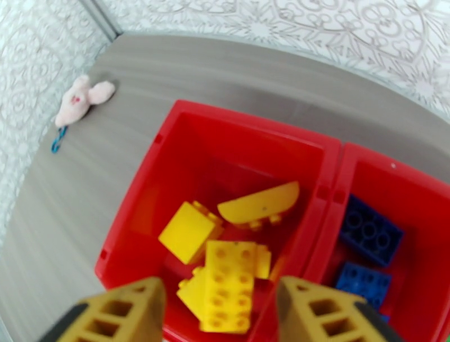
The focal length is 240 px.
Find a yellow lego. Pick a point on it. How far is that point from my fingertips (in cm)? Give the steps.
Where the fingertips would meet: pixel (229, 289), depth ≈ 9.0 cm
Yellow lego: pixel (193, 226), depth ≈ 17.5 cm
Forward = object depth − fingertip depth = 17.5 − 9.0 = 8.5 cm
Right of the fingertips ≈ -2.5 cm
Down from the fingertips ≈ -0.8 cm
Straight-line distance = √(forward² + right² + down²) = √(8.5² + (-2.5)² + (-0.8)²) = 8.9 cm
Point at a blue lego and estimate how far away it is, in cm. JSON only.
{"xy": [366, 230], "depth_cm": 15.4}
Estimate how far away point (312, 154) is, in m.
0.138
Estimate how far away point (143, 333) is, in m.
0.061
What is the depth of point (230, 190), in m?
0.213
